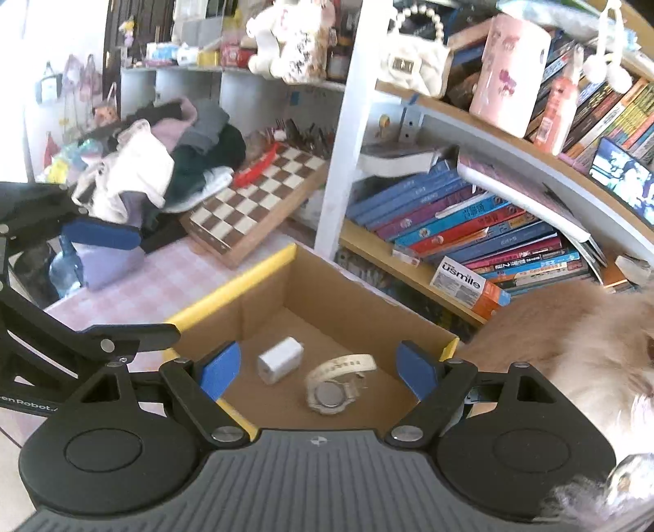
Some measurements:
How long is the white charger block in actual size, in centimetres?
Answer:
6.5 cm
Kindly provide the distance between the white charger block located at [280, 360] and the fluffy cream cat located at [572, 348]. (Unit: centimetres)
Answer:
30.7 cm
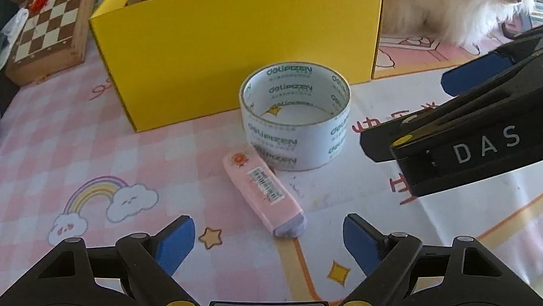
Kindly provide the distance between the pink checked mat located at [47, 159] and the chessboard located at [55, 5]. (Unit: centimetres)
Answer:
31.0 cm
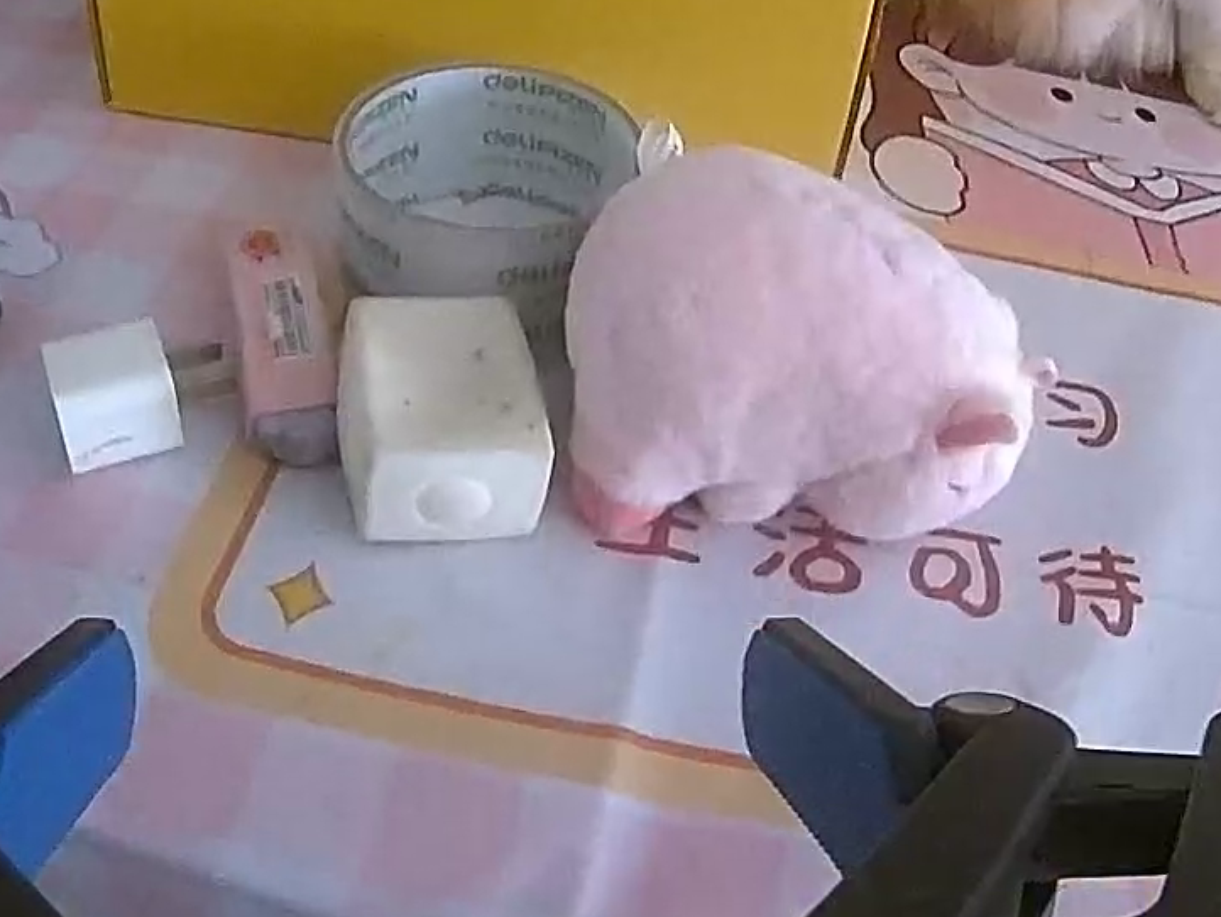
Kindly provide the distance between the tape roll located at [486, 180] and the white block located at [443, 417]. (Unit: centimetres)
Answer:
12.3 cm
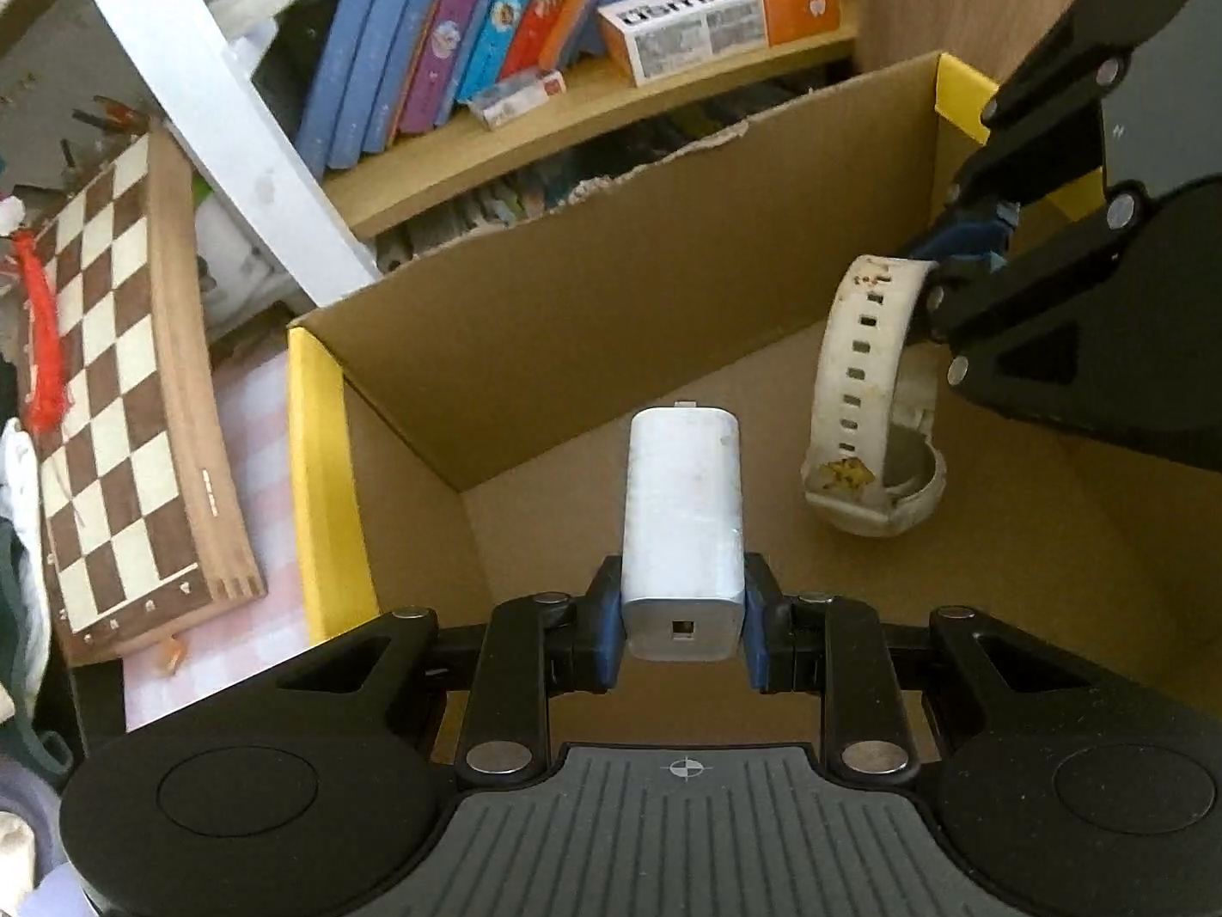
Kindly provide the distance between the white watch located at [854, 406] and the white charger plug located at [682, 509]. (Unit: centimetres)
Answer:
5.4 cm
